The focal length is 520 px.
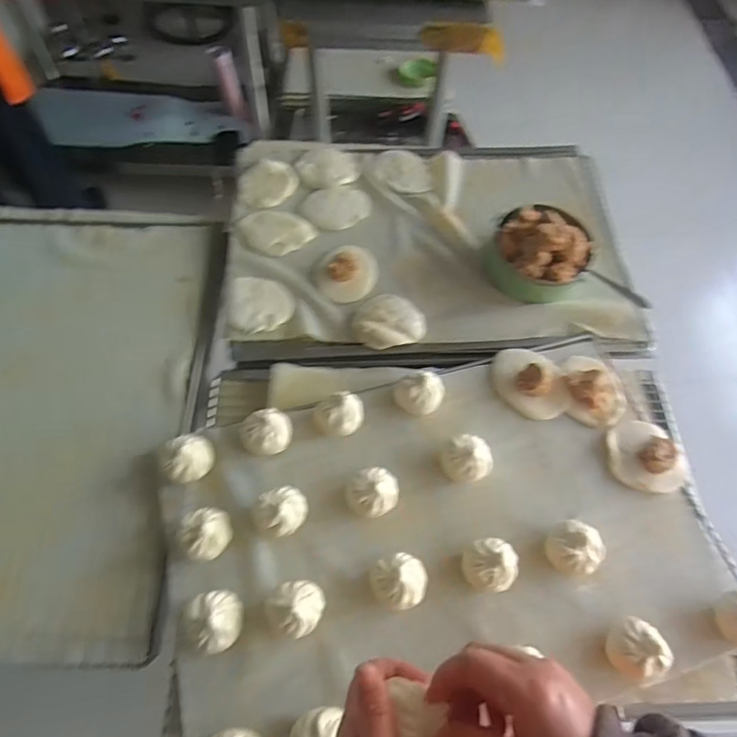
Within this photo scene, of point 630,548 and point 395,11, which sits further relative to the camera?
point 395,11

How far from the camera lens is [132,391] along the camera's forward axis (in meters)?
0.67

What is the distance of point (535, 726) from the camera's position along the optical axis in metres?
0.29

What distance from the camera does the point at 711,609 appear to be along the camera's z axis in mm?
547

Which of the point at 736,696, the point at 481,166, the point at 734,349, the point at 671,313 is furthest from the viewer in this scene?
the point at 671,313

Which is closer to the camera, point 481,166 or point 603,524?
point 603,524

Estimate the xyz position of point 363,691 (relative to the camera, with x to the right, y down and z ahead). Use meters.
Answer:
(-0.003, 0.201, 0.323)

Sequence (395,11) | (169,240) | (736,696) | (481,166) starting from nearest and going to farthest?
(736,696) < (169,240) < (481,166) < (395,11)

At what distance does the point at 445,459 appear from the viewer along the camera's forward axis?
1.991 feet

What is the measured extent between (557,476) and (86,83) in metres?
2.53

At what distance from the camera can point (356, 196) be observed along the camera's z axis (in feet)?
2.70

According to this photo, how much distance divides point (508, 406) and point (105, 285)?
1.911ft

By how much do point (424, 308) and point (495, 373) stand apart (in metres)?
0.14

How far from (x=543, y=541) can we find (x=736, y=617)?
0.655ft

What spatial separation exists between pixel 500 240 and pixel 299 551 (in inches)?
19.48

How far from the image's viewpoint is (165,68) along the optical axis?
2.18 m

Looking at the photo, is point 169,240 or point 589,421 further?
point 169,240

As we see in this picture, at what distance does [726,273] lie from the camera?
2.12m

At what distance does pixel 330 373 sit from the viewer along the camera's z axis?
0.67 metres

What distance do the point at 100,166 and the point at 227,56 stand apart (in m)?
0.60

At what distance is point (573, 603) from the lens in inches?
21.58

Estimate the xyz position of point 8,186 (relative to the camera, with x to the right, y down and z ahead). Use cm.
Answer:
(-105.4, -53.2, 151.7)

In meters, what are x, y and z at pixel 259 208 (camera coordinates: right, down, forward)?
(-0.174, -0.255, 0.824)
